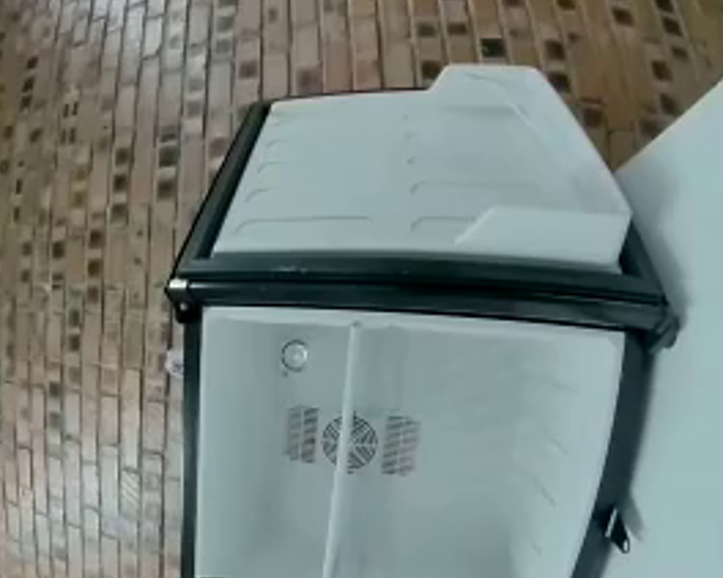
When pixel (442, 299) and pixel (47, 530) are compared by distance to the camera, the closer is pixel (442, 299).
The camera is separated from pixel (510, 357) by 23.6 in.
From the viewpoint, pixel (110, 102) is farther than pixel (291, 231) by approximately 18.2 in.
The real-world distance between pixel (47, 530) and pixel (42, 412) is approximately 13.6 in.
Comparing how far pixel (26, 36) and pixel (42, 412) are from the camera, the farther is pixel (26, 36).
